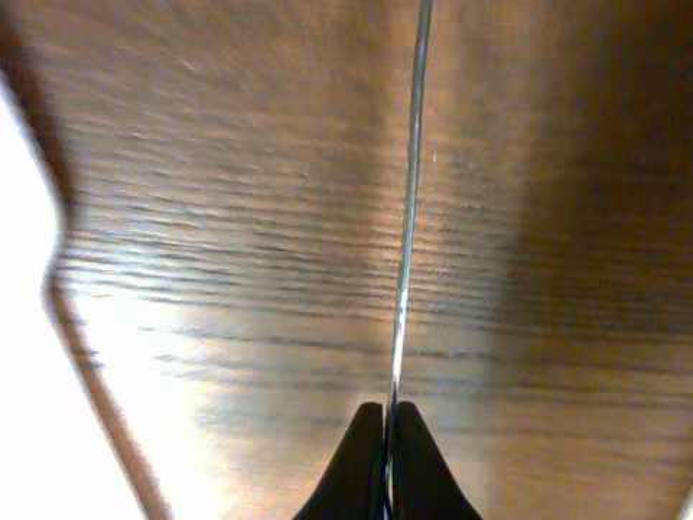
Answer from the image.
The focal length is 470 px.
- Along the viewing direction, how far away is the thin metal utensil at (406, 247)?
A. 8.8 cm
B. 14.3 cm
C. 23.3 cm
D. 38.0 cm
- A.
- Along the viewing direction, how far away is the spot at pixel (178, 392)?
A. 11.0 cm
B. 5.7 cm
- A.
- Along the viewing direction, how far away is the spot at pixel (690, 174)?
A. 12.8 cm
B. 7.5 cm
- B.
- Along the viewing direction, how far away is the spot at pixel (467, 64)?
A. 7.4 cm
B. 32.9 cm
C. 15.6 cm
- A.
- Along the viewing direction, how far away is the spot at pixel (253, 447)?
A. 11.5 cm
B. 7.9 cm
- A.
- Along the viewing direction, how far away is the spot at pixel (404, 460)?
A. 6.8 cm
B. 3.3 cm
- A.
